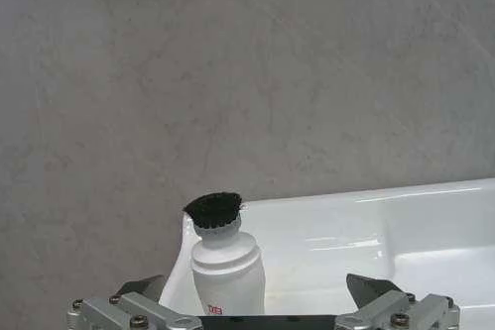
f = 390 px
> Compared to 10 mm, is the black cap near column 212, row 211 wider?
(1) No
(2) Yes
2
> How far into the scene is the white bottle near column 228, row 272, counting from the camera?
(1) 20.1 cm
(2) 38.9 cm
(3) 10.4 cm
1
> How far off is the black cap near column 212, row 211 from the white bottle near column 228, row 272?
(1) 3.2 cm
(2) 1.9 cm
1
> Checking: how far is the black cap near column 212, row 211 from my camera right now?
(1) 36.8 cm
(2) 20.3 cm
2
